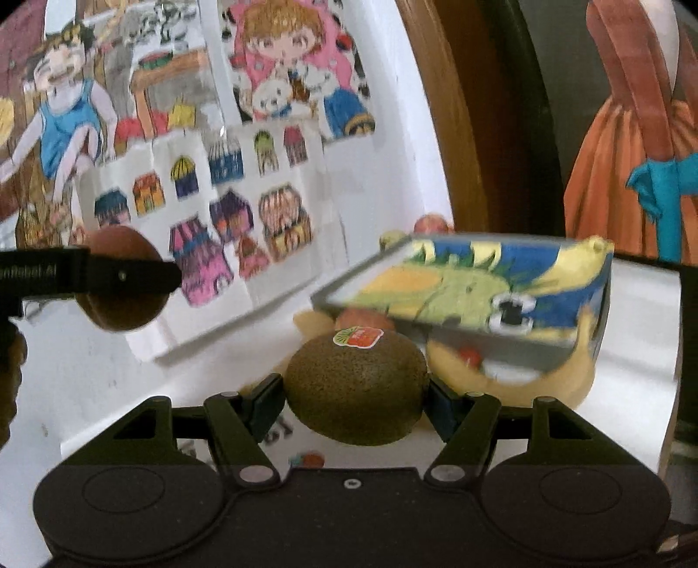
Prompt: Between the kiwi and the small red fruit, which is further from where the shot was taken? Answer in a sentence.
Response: Between the kiwi and the small red fruit, the one that lies farther from the camera is the small red fruit.

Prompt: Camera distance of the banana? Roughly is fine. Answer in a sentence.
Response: Seen from the camera, the banana lies at a depth of 19 cm.

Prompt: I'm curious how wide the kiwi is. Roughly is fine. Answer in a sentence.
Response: The kiwi is approximately 5 cm in width.

